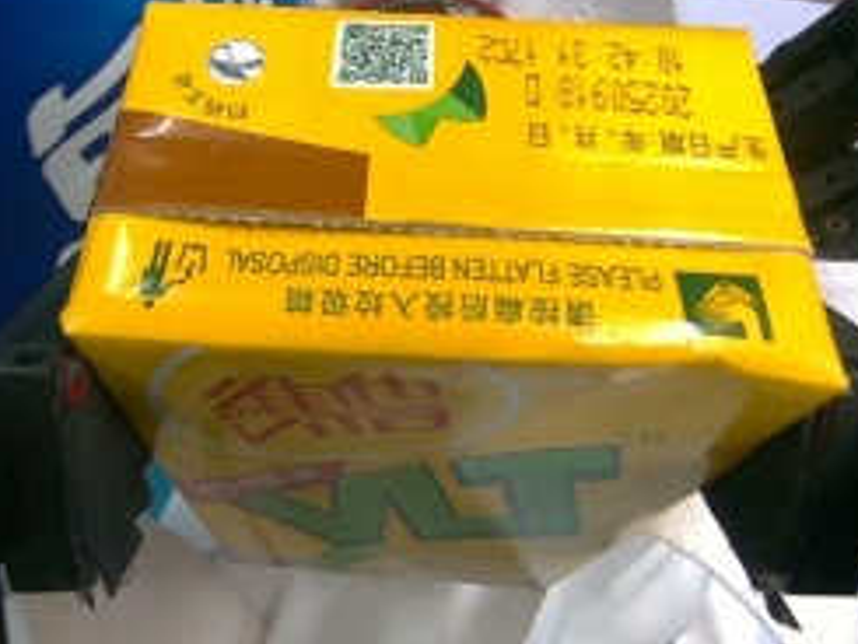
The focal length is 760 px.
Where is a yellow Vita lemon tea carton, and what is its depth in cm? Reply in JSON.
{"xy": [446, 327], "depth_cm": 6.5}
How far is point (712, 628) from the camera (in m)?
0.218
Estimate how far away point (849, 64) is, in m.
0.221
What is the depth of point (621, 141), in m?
0.074
